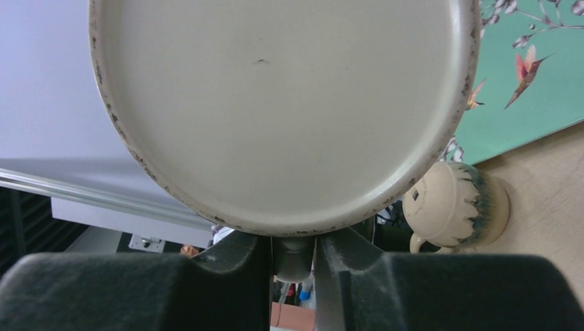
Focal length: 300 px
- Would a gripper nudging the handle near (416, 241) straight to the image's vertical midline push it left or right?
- left
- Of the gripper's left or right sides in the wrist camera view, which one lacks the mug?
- left
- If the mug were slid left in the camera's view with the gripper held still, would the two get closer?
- yes
